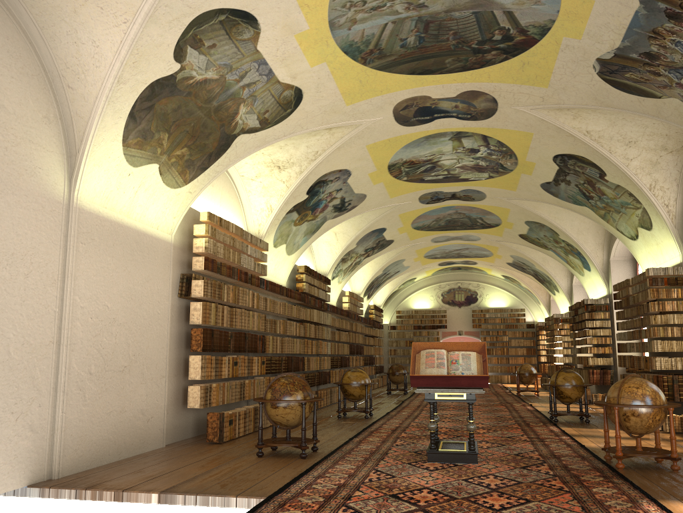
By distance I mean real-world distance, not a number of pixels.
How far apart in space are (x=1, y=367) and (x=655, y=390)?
9.49 metres

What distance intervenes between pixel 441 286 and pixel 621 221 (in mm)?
23879

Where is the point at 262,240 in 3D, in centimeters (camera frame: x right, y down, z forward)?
(-211, -73, 1578)

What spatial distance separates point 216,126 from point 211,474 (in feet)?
20.7

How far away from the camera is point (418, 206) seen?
2258cm

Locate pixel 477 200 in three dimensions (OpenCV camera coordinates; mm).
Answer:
(5064, -2507, 21957)

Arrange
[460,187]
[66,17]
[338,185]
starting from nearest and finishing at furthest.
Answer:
1. [66,17]
2. [338,185]
3. [460,187]

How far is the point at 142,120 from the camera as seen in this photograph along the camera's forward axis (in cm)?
967

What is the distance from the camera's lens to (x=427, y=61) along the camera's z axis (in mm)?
11701

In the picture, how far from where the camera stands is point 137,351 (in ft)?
35.0

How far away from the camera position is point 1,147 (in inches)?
306

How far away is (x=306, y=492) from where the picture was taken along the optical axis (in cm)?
748

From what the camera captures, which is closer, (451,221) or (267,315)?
(267,315)

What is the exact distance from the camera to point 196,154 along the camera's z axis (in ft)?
37.7

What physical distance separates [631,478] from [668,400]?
6246 mm

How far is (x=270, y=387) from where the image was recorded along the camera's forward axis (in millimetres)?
10549

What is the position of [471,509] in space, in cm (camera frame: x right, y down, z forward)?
(145, 271, 663)

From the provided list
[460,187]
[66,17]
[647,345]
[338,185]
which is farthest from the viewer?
[460,187]

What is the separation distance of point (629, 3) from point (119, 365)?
32.6 ft

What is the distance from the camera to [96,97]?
874cm

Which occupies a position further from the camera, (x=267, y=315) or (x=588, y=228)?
(x=588, y=228)

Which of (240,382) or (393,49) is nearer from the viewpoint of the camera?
(393,49)

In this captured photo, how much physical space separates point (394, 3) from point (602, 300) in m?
15.8
